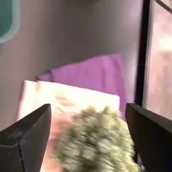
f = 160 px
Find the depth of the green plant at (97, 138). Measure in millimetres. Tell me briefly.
I'd estimate 232 mm.
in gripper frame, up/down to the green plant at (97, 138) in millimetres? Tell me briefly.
Just 101 mm down.
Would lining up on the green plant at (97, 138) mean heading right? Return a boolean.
True
